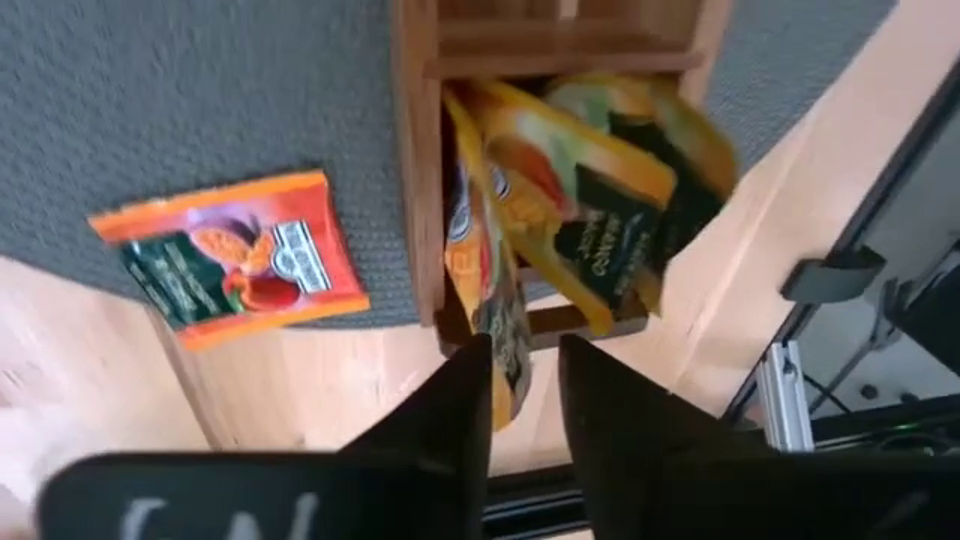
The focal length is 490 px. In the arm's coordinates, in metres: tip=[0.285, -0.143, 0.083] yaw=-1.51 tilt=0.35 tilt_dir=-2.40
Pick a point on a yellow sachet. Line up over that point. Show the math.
Yellow sachet: pixel (503, 353)
Going straight down, the gripper lands at: (521, 341)
Offset right in the picture ≈ -0.005 m
Offset up in the picture ≈ -0.003 m
Picture right, in the arm's axes = (cos(yaw), sin(yaw)) = (cos(-1.51), sin(-1.51)) = (0.061, -0.998)
Picture up, in the arm's axes = (-sin(yaw), cos(yaw)) = (0.998, 0.061)
Move = offset right * picture right + offset up * picture up = -0.005 * (0.061, -0.998) + (-0.003) * (0.998, 0.061) = (-0.003, 0.005) m
New position = tip + move = (0.285, -0.143) + (-0.003, 0.005) = (0.282, -0.138) m
Length of the move = sqrt((-0.003)^2 + 0.005^2) = 0.006 m
Already lined up (within 0.02 m)? 0.006 < 0.02, so yes
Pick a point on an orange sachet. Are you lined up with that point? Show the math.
Orange sachet: pixel (233, 255)
Going straight down, the gripper lands at: (521, 341)
Offset right in the picture ≈ -0.084 m
Offset up in the picture ≈ -0.017 m (measured in the arm's xy plane; from this camera angle, the point appears above the landing spot)
Picture right, in the arm's axes = (cos(yaw), sin(yaw)) = (cos(-1.51), sin(-1.51)) = (0.061, -0.998)
Picture up, in the arm's axes = (-sin(yaw), cos(yaw)) = (0.998, 0.061)
Move = offset right * picture right + offset up * picture up = -0.084 * (0.061, -0.998) + (-0.017) * (0.998, 0.061) = (-0.022, 0.083) m
New position = tip + move = (0.285, -0.143) + (-0.022, 0.083) = (0.263, -0.060) m
Length of the move = sqrt((-0.022)^2 + 0.083^2) = 0.086 m
Lined up (within 0.02 m)? 0.086 >= 0.02, so no
